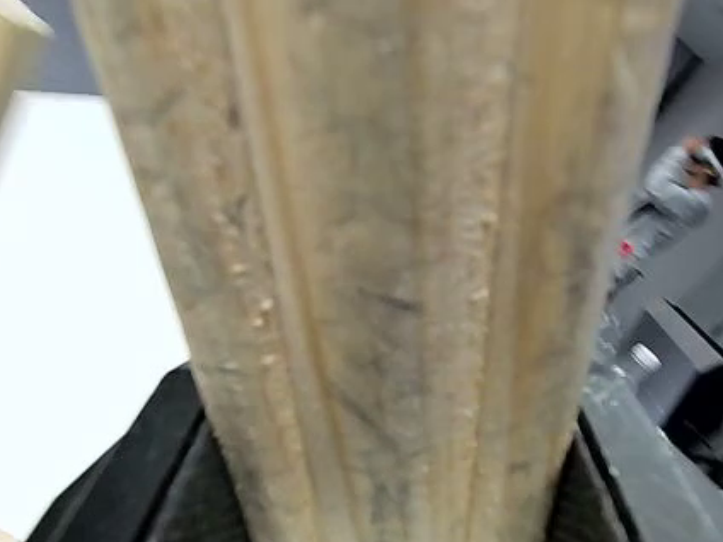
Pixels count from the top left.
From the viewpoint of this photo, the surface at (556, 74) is 0.07 meters away.
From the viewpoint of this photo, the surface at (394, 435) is 0.06 meters away.
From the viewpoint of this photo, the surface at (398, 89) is 0.07 meters away.
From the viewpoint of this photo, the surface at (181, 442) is 0.06 meters away.
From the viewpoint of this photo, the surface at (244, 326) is 0.06 meters away.
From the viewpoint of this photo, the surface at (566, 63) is 0.06 meters away.
